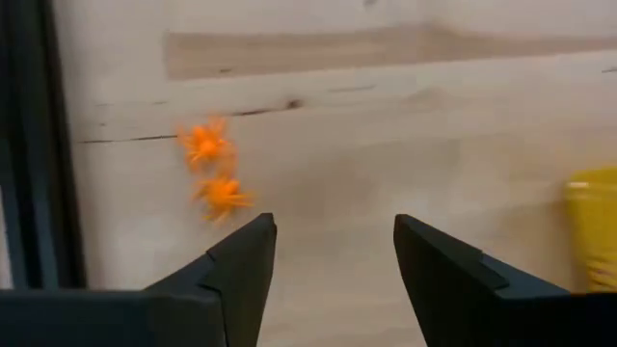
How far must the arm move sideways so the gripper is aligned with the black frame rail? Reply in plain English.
For the fingers to line up with the black frame rail, the hand should shift 13.6 cm to the left.
